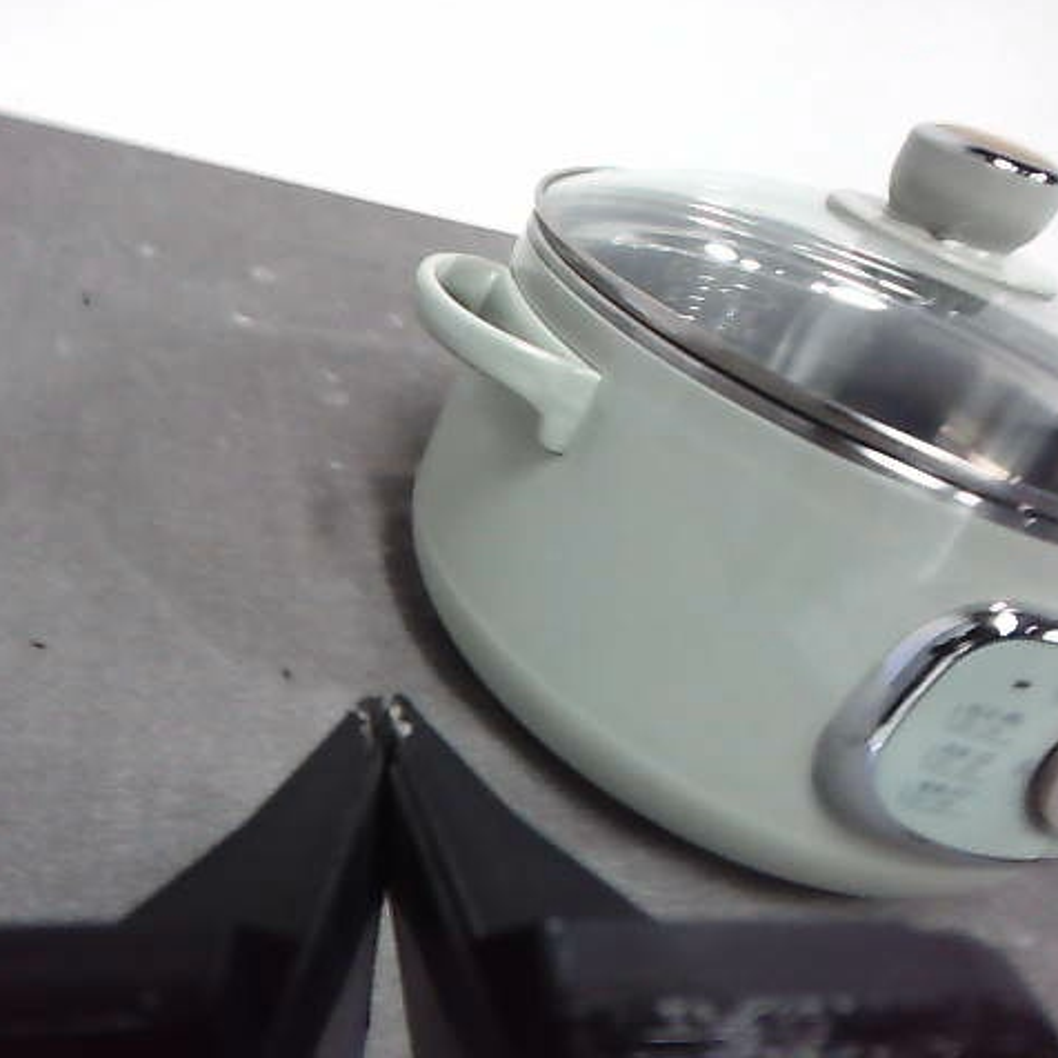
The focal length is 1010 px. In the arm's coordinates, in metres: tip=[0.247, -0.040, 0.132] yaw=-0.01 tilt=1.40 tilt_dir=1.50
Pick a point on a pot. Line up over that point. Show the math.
Pot: pixel (701, 636)
Going straight down, the gripper lands: below the picture
Offset right in the picture: about 0.095 m
Offset up in the picture: about 0.103 m
Picture right, in the arm's axes = (cos(yaw), sin(yaw)) = (cos(-0.01), sin(-0.01)) = (1.000, -0.010)
Picture up, in the arm's axes = (-sin(yaw), cos(yaw)) = (0.010, 1.000)
Move = offset right * picture right + offset up * picture up = 0.095 * (1.000, -0.010) + 0.103 * (0.010, 1.000) = (0.096, 0.102) m
Target = tip + move = (0.247, -0.040) + (0.096, 0.102) = (0.343, 0.062) m
Length of the move = sqrt(0.096^2 + 0.102^2) = 0.140 m
Already lined up (within 0.02 m)? 0.140 >= 0.02, so no
